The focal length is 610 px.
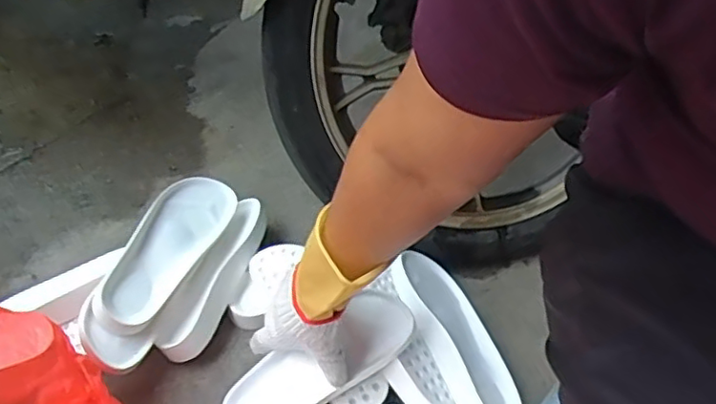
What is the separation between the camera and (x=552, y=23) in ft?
0.68

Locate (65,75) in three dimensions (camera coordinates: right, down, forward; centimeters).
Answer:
(-56.3, -24.2, 114.9)

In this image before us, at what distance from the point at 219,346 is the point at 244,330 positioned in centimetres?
3.8

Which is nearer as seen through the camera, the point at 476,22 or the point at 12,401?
the point at 476,22

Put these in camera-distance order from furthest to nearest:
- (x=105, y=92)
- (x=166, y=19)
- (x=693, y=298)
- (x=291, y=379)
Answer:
1. (x=166, y=19)
2. (x=105, y=92)
3. (x=291, y=379)
4. (x=693, y=298)

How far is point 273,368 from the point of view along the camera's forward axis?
2.310 feet

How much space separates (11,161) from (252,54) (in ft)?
1.61

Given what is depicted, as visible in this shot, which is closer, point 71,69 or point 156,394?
point 156,394

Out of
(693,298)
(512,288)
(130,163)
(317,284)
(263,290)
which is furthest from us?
(130,163)

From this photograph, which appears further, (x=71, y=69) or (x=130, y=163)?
(x=71, y=69)

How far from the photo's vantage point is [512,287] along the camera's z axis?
0.88m

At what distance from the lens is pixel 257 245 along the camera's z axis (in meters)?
0.85

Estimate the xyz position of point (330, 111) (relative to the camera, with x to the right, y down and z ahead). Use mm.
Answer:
(-35, -116, 784)

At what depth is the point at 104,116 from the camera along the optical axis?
1.07 metres

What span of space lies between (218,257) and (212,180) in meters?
0.11

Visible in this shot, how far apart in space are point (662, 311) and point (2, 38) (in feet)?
4.45

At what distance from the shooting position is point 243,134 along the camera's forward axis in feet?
3.55

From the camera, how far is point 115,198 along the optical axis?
957 millimetres

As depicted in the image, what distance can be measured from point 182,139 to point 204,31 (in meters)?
0.35

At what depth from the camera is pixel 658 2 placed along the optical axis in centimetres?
18.0

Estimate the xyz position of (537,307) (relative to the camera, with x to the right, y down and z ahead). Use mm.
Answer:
(244, 144, 856)

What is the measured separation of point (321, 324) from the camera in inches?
23.89

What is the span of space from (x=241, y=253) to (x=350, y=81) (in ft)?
0.89
